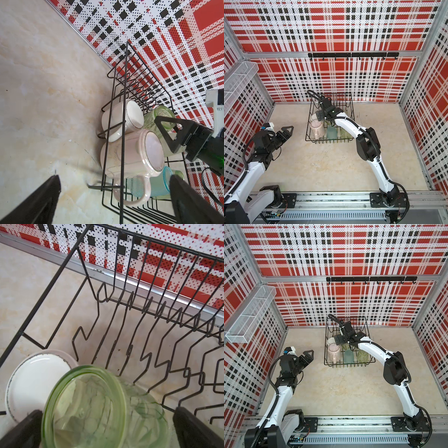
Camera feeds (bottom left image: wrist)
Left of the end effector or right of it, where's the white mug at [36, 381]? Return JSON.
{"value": "left"}
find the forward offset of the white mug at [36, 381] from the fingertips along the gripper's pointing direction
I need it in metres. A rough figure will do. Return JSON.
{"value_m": 0.05}
